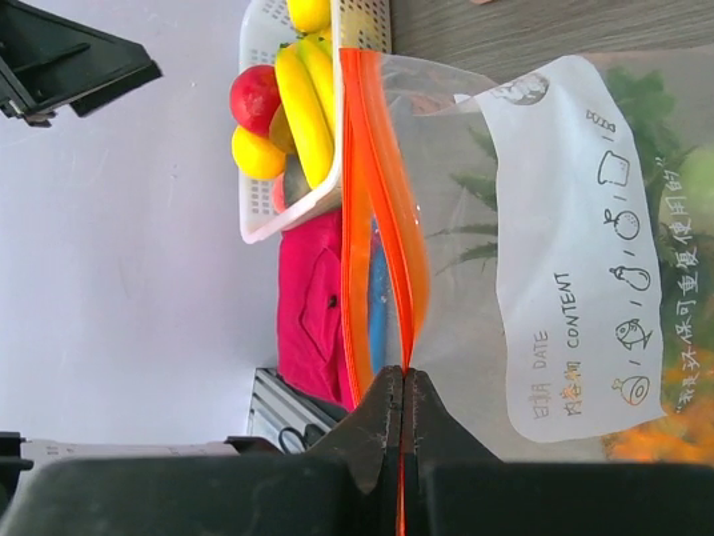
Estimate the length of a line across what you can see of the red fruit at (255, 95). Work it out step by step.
Real size: about 7.5 cm
Endpoints: (244, 127), (267, 66)
Size in the image = sqrt((267 - 244)^2 + (127 - 66)^2) = 65 px
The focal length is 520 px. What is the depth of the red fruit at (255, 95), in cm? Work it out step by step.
Depth = focal length * real size / size in the image = 520 * 7.5 / 65 = 60.0 cm
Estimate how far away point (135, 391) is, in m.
0.784
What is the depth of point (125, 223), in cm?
72.4
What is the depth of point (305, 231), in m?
0.665
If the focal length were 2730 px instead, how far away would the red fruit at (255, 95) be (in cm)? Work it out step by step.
Depth = focal length * real size / size in the image = 2730 * 7.5 / 65 = 315.0 cm
